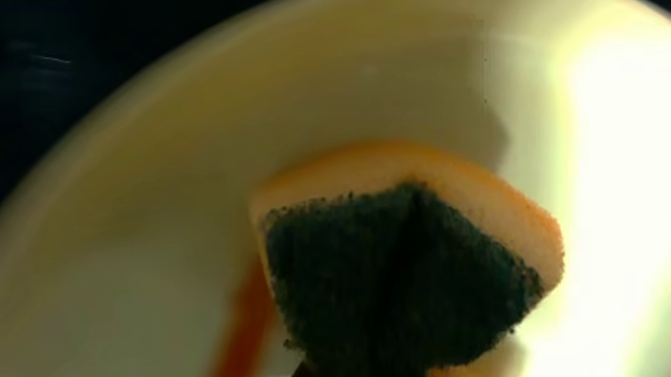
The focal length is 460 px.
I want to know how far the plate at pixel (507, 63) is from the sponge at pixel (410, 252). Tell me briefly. About 48 millimetres apart.
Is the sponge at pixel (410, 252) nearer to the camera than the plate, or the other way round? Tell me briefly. The sponge.
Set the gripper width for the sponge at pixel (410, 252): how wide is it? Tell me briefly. The sponge at pixel (410, 252): about 43 millimetres.
